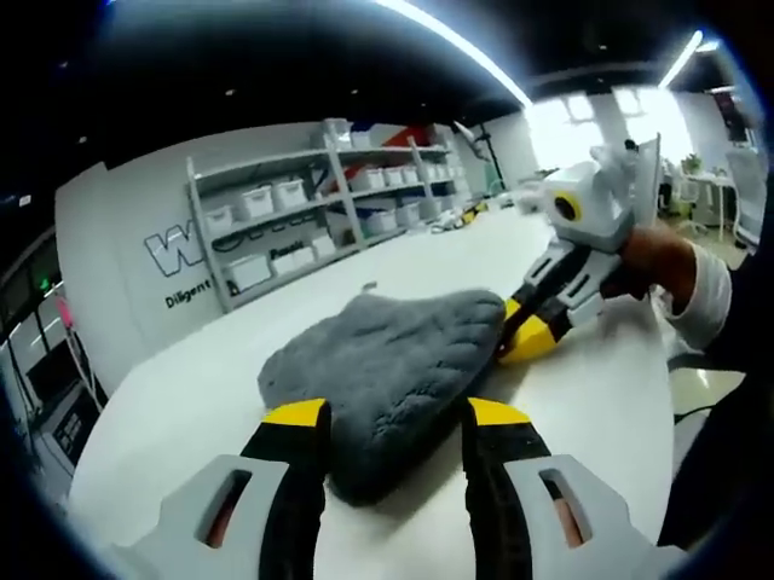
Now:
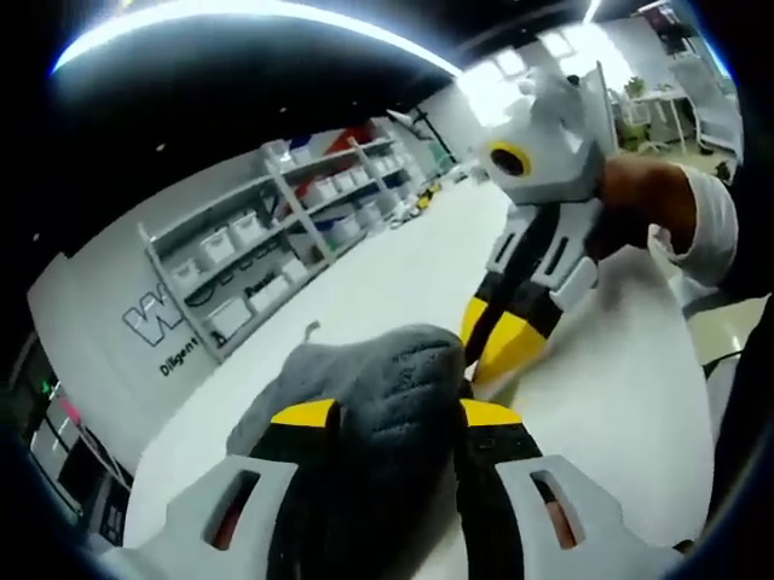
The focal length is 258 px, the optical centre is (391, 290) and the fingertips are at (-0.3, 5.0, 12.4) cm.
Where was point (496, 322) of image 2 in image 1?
[525, 320]
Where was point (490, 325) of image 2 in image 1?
[520, 321]
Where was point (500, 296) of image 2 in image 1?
[531, 303]
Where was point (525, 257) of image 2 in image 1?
[555, 280]
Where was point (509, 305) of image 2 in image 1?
[537, 311]
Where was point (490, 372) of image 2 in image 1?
[514, 353]
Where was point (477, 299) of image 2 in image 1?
[512, 300]
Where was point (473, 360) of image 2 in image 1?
[506, 338]
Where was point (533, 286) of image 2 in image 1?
[557, 303]
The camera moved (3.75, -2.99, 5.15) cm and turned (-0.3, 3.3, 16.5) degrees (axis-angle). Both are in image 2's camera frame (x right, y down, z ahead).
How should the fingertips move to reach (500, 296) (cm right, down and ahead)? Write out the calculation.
In image 1: (531, 303)
Lens distortion: too large to triangulate
Estimated depth ≈ 15.7 cm
Right of the camera ≈ 7.1 cm
Down from the camera ≈ 0.4 cm
Offset = (right, down, depth) − fingertips = (7.1, 0.4, 15.7) − (-0.3, 5.0, 12.4) = (7.4, -4.6, 3.3) cm
Between the fingers? no
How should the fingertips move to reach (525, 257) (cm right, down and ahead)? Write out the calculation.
In image 1: (555, 280)
Lens distortion: too large to triangulate
Estimated depth ≈ 15.7 cm
Right of the camera ≈ 9.1 cm
Down from the camera ≈ -2.2 cm
Offset = (right, down, depth) − fingertips = (9.1, -2.2, 15.7) − (-0.3, 5.0, 12.4) = (9.4, -7.2, 3.3) cm
Between the fingers? no
